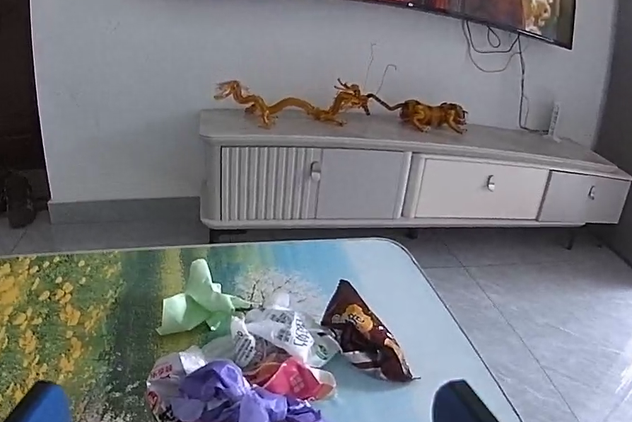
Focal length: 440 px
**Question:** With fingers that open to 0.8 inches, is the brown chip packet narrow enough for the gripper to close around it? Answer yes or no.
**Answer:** no

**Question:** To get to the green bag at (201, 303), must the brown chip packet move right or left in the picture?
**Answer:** left

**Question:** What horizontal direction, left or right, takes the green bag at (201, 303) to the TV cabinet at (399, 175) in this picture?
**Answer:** right

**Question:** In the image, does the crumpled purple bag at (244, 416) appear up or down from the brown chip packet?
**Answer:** down

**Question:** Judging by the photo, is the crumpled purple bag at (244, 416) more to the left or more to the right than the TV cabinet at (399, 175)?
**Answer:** left

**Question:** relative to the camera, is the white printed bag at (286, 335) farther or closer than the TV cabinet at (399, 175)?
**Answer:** closer

